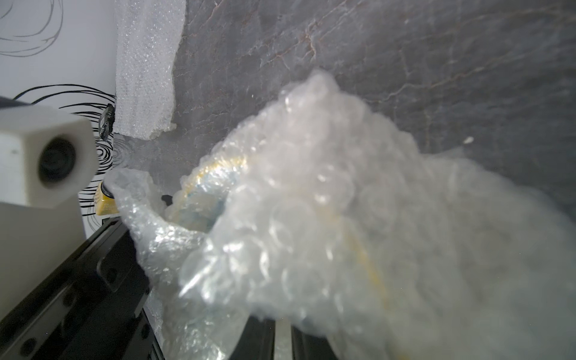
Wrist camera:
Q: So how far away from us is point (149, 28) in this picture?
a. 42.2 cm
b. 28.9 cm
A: b. 28.9 cm
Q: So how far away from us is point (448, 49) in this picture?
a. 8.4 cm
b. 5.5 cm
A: a. 8.4 cm
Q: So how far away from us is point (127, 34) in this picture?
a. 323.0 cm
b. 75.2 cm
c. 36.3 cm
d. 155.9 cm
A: c. 36.3 cm
